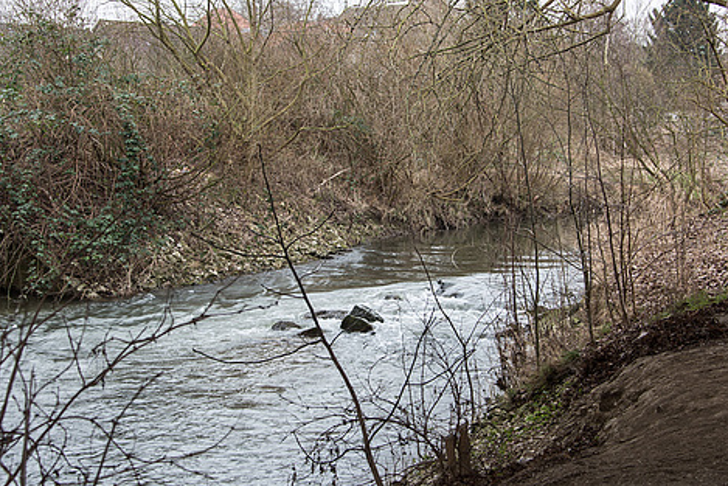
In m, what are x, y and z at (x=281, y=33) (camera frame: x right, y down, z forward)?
(-2.04, -5.20, 18.89)

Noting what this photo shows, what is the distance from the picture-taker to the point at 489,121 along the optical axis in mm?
15836

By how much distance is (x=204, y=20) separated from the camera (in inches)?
708

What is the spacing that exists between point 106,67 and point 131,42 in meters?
3.45

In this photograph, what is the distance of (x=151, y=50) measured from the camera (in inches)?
726

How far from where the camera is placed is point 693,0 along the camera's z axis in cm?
1010

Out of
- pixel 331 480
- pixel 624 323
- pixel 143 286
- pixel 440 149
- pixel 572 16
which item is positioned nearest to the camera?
pixel 331 480

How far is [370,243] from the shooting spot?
63.8 feet

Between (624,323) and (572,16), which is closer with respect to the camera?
(624,323)

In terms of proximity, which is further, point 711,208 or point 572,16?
point 711,208

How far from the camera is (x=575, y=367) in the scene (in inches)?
261

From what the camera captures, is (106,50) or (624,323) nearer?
(624,323)

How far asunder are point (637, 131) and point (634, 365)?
763 cm

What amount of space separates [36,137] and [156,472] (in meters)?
9.35

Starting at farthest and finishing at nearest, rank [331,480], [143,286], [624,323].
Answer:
[143,286], [624,323], [331,480]

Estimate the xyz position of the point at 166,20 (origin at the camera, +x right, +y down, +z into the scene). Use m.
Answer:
(-4.51, -5.08, 17.40)

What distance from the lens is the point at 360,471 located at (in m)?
6.07

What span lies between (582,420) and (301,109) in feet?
53.3

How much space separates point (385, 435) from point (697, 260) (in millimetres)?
4964

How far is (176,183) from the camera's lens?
15.2 metres

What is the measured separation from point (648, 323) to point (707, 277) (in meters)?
2.26

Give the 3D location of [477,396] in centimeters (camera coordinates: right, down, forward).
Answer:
(105, 143, 719)

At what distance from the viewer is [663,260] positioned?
9.60 meters
